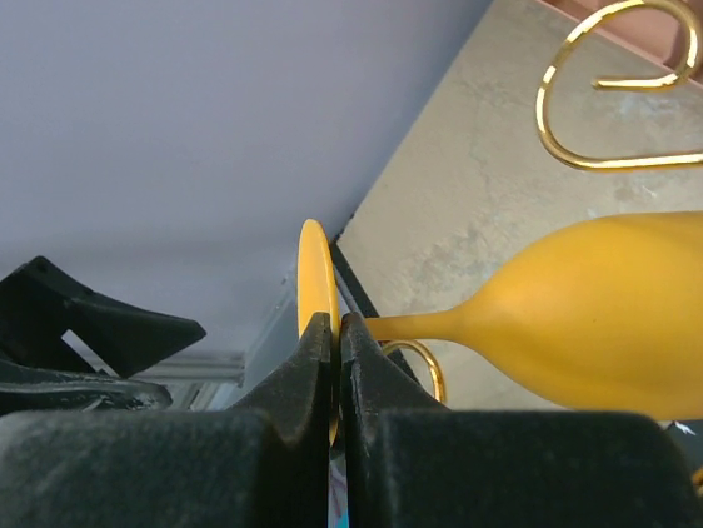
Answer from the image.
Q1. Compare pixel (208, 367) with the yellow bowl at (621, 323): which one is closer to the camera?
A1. Should be the yellow bowl at (621, 323).

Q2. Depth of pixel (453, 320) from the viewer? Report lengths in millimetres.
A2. Maybe 171 millimetres.

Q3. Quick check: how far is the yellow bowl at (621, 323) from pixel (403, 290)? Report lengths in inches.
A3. Approximately 18.3 inches.

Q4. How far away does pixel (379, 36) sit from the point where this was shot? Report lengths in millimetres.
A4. 584 millimetres.

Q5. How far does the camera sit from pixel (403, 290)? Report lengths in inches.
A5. Roughly 24.3 inches from the viewpoint.

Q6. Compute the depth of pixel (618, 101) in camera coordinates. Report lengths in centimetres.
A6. Close to 44.3 centimetres.

